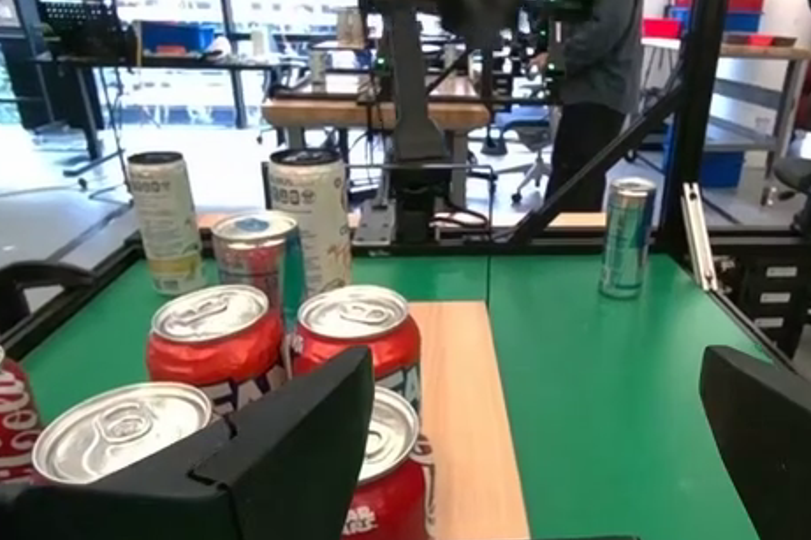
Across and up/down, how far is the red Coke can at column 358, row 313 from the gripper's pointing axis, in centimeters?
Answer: 7.5 cm to the left, 6.3 cm down
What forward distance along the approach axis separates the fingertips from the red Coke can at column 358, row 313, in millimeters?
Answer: About 167 mm
